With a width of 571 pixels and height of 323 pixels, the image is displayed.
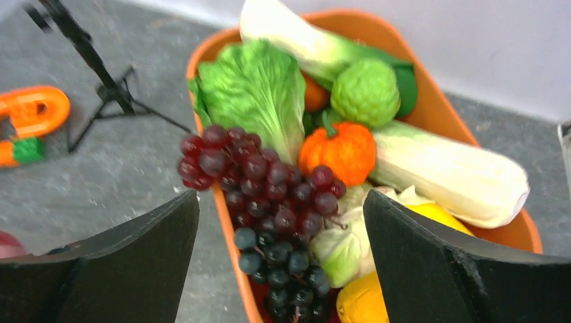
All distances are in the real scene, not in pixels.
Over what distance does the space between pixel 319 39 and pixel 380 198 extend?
0.27 metres

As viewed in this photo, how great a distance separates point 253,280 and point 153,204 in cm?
25.6

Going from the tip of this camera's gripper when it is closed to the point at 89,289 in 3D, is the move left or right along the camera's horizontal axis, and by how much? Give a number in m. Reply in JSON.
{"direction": "left", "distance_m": 0.043}

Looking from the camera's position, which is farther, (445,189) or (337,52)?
(337,52)

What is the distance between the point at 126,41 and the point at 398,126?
0.54 meters

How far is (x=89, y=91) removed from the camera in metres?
0.51

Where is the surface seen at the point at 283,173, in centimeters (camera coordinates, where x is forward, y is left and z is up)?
(24.2, 0.0, -0.9)

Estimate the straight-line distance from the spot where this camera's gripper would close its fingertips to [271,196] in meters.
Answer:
0.11

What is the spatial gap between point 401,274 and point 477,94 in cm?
58.9

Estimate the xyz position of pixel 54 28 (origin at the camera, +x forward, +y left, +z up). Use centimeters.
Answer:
(57.6, 45.7, 26.7)

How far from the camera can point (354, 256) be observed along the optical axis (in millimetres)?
272

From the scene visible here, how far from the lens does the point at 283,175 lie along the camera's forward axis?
24.2 cm

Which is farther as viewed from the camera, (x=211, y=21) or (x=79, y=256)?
(x=211, y=21)

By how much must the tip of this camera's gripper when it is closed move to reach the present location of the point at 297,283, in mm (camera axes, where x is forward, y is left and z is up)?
(89, -12, -83)

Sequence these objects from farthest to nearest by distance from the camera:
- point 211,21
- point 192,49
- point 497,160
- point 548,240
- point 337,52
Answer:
point 211,21 → point 192,49 → point 548,240 → point 337,52 → point 497,160

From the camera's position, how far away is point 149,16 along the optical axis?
604mm

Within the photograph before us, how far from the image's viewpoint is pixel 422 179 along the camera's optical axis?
11.07 inches

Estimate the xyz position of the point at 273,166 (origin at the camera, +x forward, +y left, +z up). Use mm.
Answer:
(241, 9, -3)

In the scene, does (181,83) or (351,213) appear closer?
(351,213)

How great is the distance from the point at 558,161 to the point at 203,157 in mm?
607

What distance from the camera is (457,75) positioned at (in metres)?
0.55

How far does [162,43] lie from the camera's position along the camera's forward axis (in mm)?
573

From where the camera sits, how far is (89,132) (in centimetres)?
47.5

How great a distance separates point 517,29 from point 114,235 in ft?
1.95

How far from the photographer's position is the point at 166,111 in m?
0.50

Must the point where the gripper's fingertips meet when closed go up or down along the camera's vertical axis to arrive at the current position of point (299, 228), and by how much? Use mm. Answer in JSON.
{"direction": "down", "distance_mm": 39}

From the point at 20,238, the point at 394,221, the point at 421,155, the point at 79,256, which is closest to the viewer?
the point at 79,256
